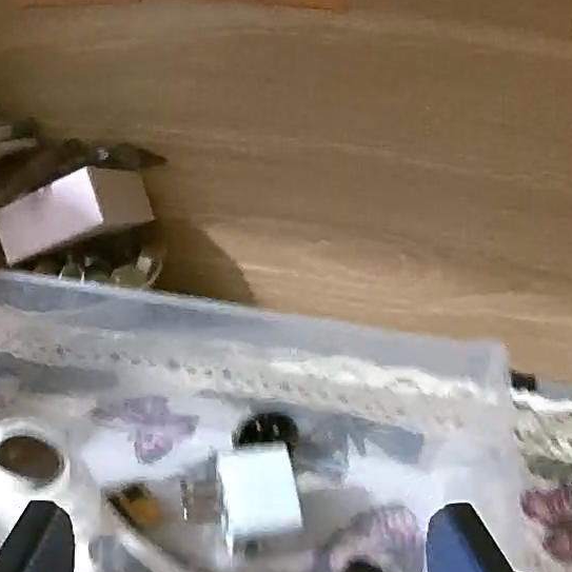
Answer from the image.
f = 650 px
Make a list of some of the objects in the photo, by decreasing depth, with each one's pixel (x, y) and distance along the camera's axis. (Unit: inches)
- small black object: [263, 427]; 11.4 in
- small white box: [259, 493]; 10.0 in

